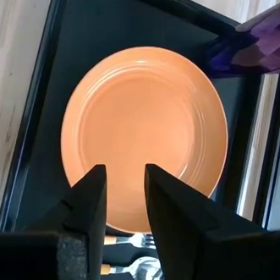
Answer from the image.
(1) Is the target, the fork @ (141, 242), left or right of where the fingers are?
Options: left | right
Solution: right
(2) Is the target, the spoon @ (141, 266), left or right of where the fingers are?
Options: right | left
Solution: right
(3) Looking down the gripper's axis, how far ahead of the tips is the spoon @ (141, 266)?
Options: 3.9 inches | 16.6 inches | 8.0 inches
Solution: 8.0 inches
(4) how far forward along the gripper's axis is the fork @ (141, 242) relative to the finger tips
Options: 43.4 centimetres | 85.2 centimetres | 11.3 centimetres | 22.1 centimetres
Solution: 22.1 centimetres
